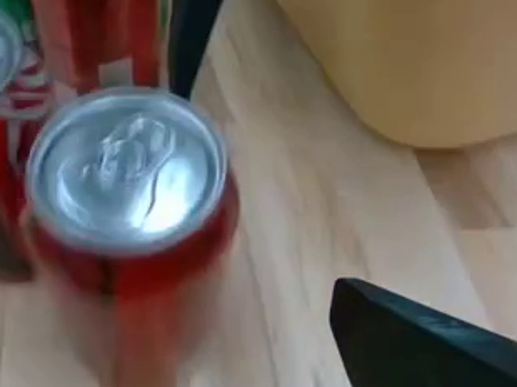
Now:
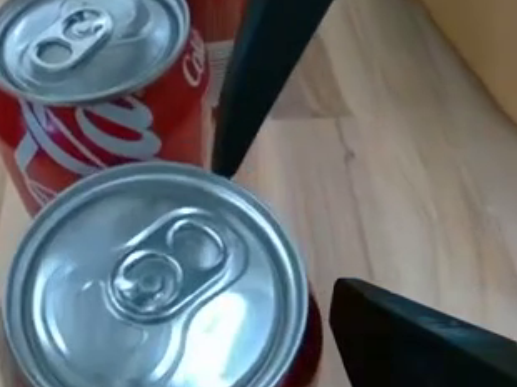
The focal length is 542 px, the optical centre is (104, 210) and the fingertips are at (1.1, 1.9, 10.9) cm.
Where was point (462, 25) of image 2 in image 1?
[317, 38]
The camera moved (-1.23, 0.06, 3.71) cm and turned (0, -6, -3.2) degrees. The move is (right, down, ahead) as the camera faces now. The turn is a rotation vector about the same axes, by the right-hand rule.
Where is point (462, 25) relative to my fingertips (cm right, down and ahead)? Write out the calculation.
Match in image 1: (317, 38)
Lens distortion: small
With the camera's turn undone = (317, 38) rotated by (0, 6, 3.2) degrees = (396, 44)
Disparity in x = 396 - 462 = -66 px
Pixels from centre = 396 - 104 = 292 px
Depth = (focal length * move right - pixels from centre * move ahead) / disparity = (542 * (-1.23) - 292 * 3.71) / (-66) = (-666.66 - 1083.32) / (-66) = -1749.98 / (-66) = 26.5 cm
Right of the camera: about 17.7 cm
Down from the camera: about -9.2 cm
From the fingertips = (right, down, depth) - fingertips = (17.7, -9.2, 26.5) - (1.1, 1.9, 10.9) = (16.6, -11.1, 15.6) cm
Between the fingers? no
